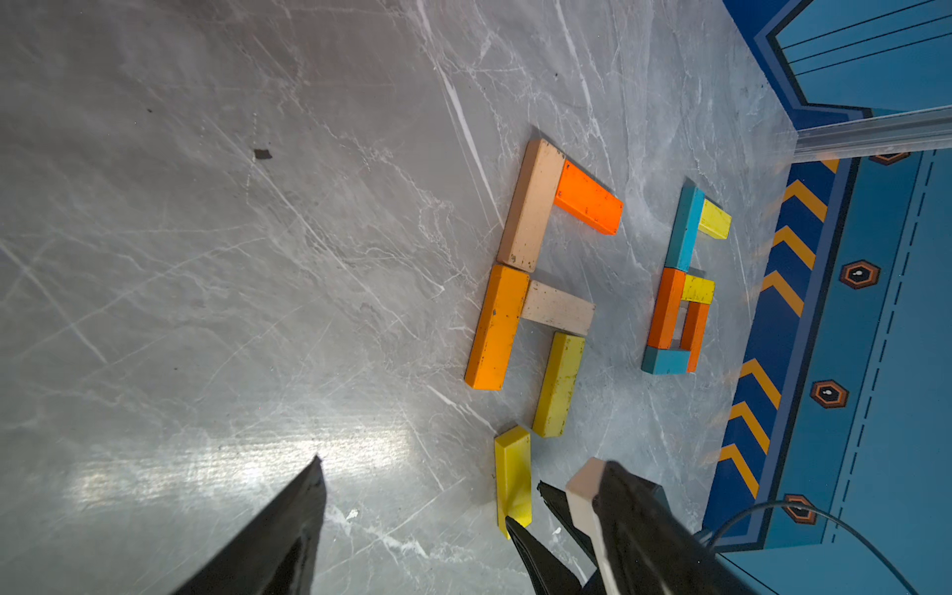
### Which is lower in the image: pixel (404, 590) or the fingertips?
Pixel (404, 590).

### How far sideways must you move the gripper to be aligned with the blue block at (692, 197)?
0.262m right.

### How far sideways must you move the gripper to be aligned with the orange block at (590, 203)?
0.106m right.

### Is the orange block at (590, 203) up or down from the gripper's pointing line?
Up.

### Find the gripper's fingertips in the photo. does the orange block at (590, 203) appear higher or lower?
Higher.

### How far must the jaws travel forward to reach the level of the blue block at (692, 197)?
0.326m.

